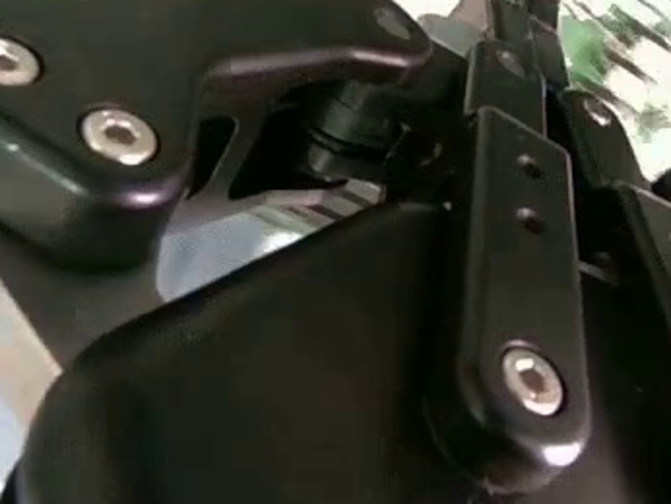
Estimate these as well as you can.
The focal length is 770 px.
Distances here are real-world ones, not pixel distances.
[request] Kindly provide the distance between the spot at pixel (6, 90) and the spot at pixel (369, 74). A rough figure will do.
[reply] 5 cm.
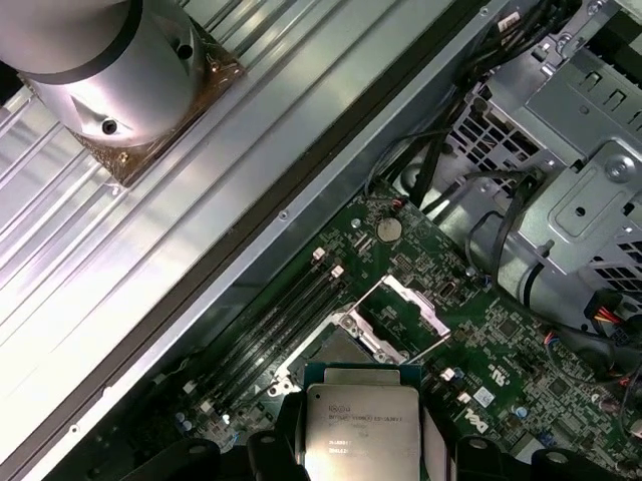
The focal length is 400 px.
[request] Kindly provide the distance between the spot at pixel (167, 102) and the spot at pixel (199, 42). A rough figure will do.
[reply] 7 cm.
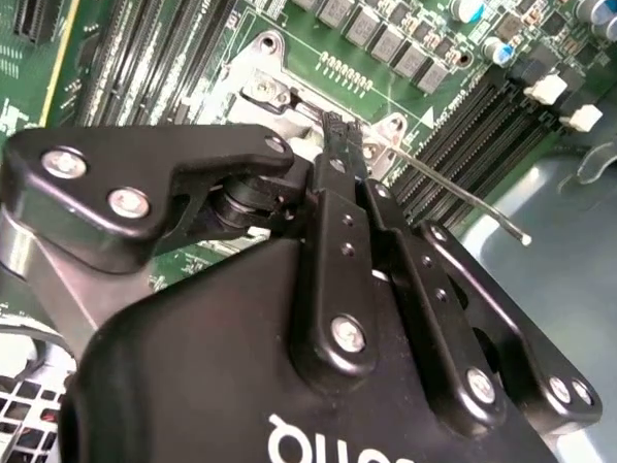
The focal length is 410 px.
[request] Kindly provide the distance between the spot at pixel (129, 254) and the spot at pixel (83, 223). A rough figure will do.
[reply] 1 cm.
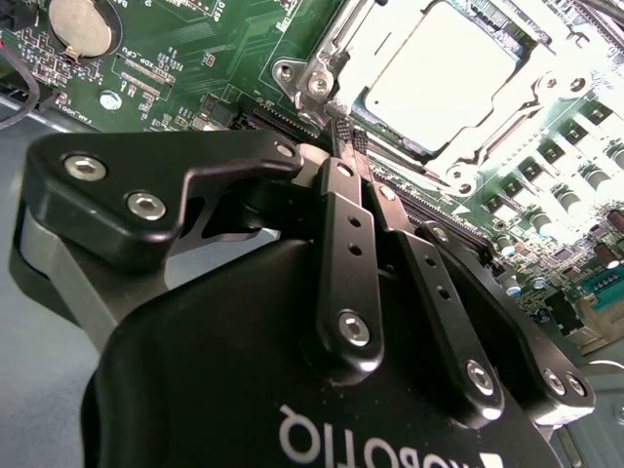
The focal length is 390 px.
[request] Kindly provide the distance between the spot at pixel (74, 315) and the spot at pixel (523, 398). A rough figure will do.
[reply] 10 cm.
